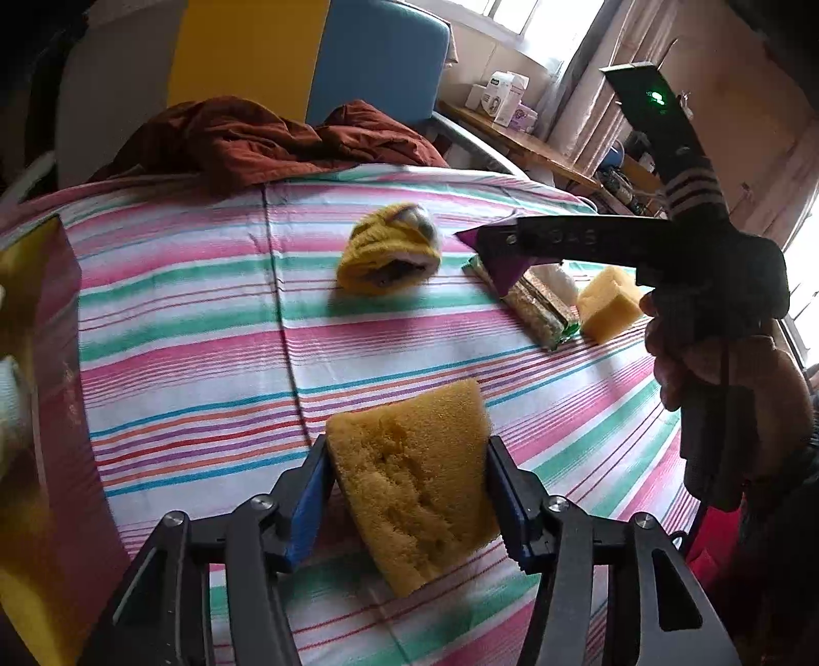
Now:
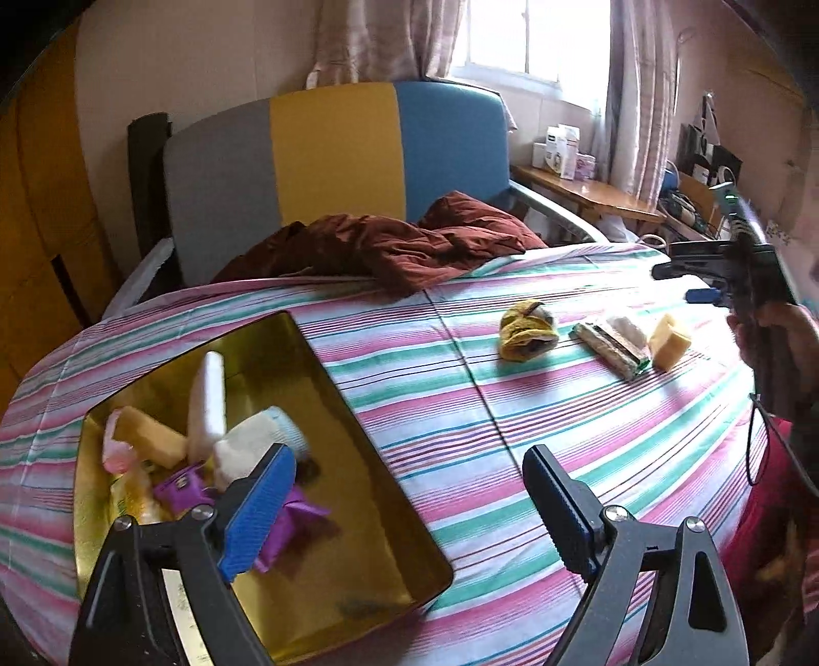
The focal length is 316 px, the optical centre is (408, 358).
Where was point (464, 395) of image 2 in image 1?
[257, 343]
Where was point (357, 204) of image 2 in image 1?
hidden
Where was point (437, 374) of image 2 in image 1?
[226, 306]
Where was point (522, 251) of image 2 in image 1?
[420, 164]
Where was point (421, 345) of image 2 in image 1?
[221, 259]
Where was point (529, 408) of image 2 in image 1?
[368, 376]
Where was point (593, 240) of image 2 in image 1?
[515, 180]
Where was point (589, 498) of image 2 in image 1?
on the gripper
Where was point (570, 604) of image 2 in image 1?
out of view
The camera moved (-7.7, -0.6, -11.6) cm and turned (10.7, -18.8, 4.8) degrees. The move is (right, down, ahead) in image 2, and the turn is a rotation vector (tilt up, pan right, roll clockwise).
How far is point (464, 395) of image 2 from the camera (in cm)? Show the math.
Same point in image 1: (257, 343)
Lens distortion: too large to triangulate
Estimated depth ≈ 28.2 cm
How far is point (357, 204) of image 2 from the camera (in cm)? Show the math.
Same point in image 1: hidden, so can't triangulate
Estimated depth ≈ 83.2 cm
